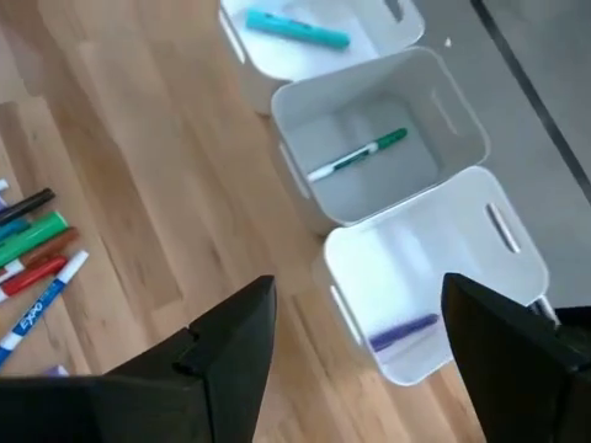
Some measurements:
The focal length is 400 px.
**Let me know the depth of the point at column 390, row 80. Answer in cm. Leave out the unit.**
44.1

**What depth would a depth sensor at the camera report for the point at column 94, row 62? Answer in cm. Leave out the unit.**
41.2

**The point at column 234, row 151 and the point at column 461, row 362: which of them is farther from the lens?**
point at column 234, row 151

